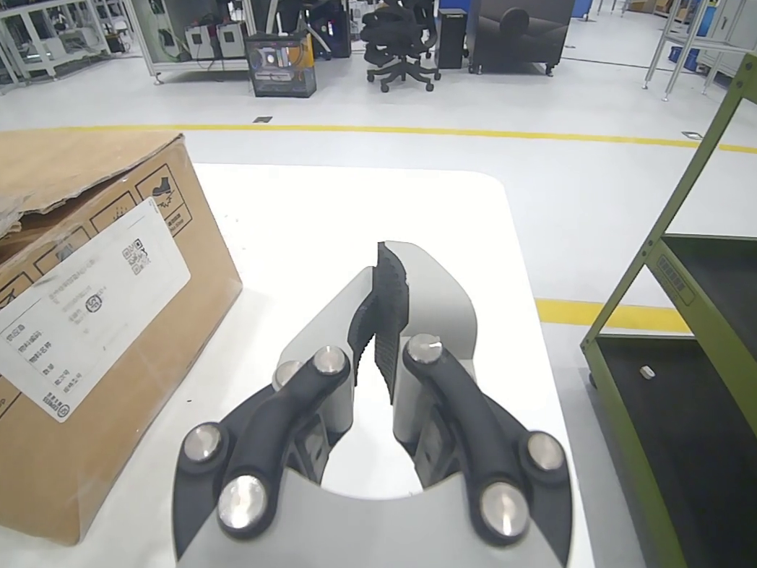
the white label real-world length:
126 mm
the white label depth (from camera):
190 mm
